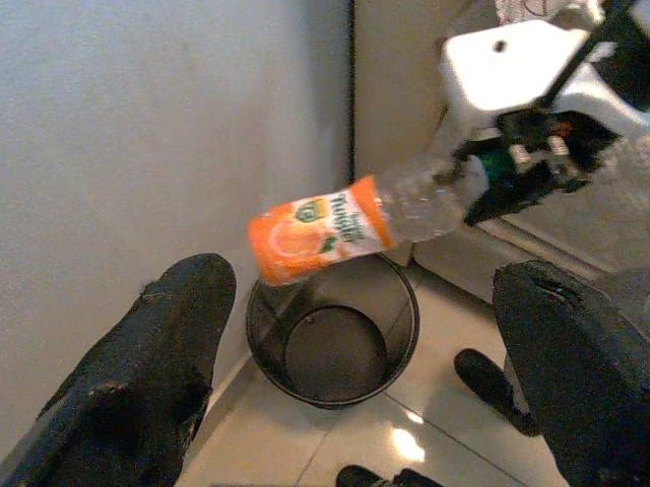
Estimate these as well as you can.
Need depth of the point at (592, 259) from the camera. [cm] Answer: 58.7 centimeters
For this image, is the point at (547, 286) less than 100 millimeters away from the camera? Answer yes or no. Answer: yes
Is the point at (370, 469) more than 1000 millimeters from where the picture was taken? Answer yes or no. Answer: no
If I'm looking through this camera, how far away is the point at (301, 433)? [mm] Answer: 715 millimeters
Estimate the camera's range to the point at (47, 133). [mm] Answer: 256 millimeters
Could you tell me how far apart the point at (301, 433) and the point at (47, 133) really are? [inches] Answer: 24.4 inches
